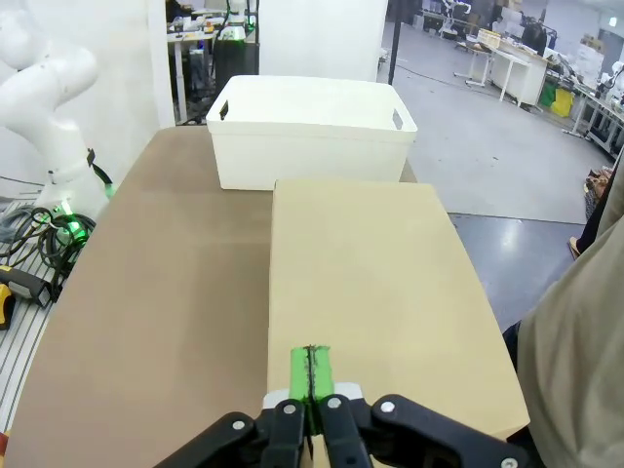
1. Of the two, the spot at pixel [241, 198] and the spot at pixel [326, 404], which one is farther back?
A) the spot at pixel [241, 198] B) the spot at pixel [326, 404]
A
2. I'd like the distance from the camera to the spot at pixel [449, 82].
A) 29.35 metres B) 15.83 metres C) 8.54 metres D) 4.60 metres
D
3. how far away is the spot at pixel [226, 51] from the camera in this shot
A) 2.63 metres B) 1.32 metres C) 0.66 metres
A
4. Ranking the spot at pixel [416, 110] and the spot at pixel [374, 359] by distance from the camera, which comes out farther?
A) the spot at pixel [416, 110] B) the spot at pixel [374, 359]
A
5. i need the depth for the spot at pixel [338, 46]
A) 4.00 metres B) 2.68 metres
B
